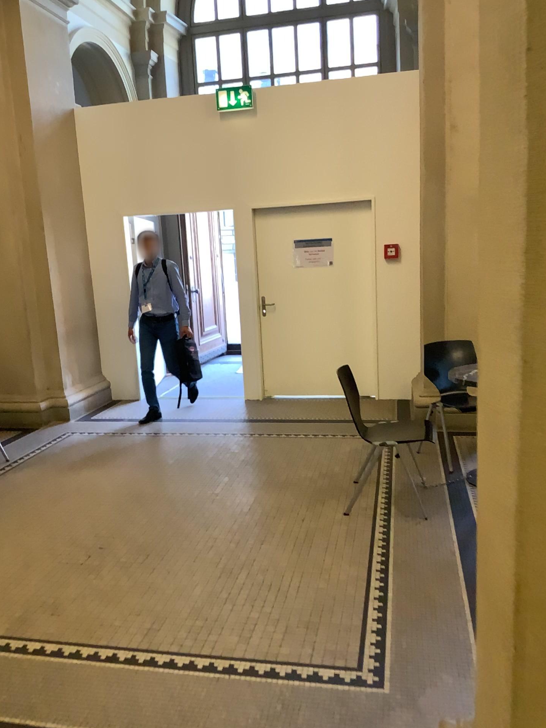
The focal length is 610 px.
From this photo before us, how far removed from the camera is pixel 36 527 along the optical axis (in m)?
3.60

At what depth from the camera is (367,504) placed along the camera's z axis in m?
3.66

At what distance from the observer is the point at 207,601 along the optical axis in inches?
108

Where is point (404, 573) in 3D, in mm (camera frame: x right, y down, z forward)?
(623, 990, 2894)

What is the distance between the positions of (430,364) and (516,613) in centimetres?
307

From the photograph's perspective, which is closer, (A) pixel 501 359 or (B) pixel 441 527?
(A) pixel 501 359

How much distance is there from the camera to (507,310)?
984mm

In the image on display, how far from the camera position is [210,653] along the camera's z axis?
7.82 feet

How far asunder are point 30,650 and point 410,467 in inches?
92.7

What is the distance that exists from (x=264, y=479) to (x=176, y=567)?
123 cm

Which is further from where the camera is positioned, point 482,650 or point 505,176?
point 482,650

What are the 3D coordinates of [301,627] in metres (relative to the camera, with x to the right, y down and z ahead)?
(0.12, 1.09, 2.52)

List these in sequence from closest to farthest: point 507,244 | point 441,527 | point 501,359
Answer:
point 507,244, point 501,359, point 441,527

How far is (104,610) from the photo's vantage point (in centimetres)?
272

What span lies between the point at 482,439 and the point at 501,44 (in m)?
0.71

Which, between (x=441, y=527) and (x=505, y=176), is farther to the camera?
(x=441, y=527)

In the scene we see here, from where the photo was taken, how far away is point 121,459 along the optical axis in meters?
4.69

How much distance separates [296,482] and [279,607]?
1.46 metres

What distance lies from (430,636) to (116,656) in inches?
48.7

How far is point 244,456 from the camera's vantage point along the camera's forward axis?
15.3ft

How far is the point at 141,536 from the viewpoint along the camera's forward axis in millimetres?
3427

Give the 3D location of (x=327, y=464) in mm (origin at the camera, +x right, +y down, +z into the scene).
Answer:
(395, 727, 4408)

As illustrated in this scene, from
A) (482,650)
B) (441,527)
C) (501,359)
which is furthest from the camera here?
(441,527)
